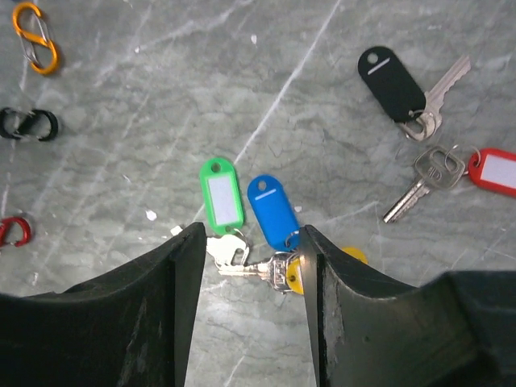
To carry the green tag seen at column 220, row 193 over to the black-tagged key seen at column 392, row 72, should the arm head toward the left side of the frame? No
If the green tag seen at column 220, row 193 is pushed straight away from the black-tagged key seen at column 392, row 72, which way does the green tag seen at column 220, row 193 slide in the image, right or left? Left
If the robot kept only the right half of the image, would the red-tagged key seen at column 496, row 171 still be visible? Yes
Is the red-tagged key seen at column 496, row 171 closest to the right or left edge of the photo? Right
